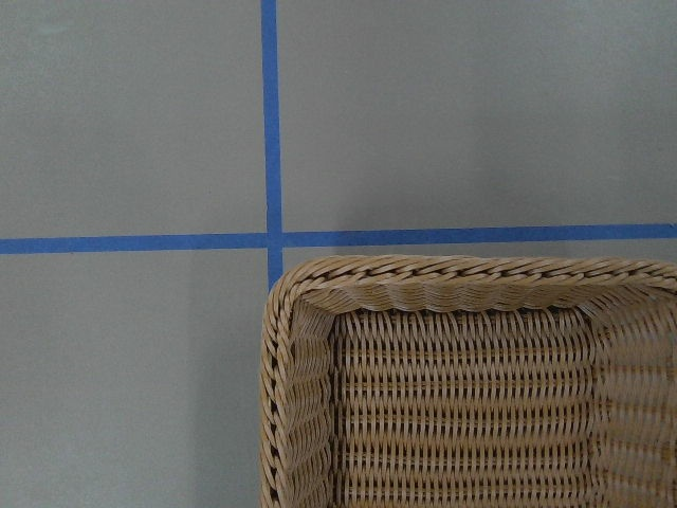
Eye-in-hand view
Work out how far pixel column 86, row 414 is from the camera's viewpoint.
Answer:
approx. 327 mm
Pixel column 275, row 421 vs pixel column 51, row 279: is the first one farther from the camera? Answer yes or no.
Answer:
no
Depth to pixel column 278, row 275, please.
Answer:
approx. 328 mm
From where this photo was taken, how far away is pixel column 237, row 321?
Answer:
approx. 328 mm
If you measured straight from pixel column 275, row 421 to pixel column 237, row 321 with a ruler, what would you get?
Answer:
approx. 86 mm
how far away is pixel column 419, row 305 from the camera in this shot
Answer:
approx. 305 mm
